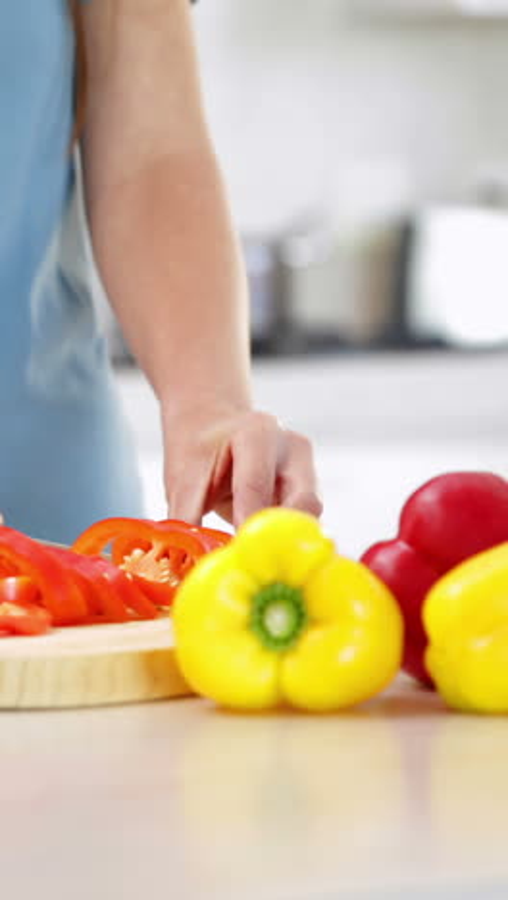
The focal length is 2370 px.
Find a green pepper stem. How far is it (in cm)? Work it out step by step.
Pixel: (278, 616)
Edge pixels: (276, 650), (279, 583)
Size in pixels = √((279 − 276)² + (650 − 583)²) = 67 px
Physical size ≈ 2.5 cm
Depth = focal length × physical size ÷ size in pixels = 2370 × 2.5 ÷ 67 = 88.4 cm
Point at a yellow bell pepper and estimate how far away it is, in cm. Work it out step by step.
Pixel: (285, 620)
Edge pixels: (176, 600), (401, 643)
Size in pixels = √((401 − 176)² + (643 − 600)²) = 229 px
Physical size ≈ 8.5 cm
Depth = focal length × physical size ÷ size in pixels = 2370 × 8.5 ÷ 229 = 88.0 cm
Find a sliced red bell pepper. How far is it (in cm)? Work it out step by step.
Pixel: (151, 550)
Edge pixels: (77, 541), (214, 549)
Size in pixels = √((214 − 77)² + (549 − 541)²) = 137 px
Physical size ≈ 6.0 cm
Depth = focal length × physical size ÷ size in pixels = 2370 × 6.0 ÷ 137 = 103.8 cm
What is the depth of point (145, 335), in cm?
127.0
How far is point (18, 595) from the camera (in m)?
0.973
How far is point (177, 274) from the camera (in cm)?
126.5
